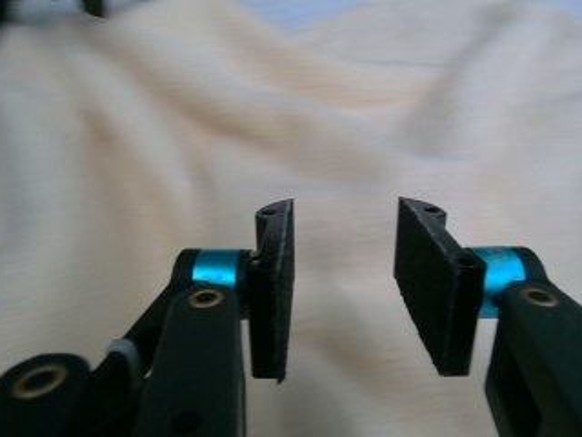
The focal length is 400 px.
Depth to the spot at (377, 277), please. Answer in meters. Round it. about 0.17 meters
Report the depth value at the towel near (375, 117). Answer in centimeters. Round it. about 24 centimeters
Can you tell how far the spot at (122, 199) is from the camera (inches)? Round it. about 9 inches
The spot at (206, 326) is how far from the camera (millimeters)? about 62 millimeters
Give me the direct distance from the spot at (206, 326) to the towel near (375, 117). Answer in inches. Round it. about 8 inches
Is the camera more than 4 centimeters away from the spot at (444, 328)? yep
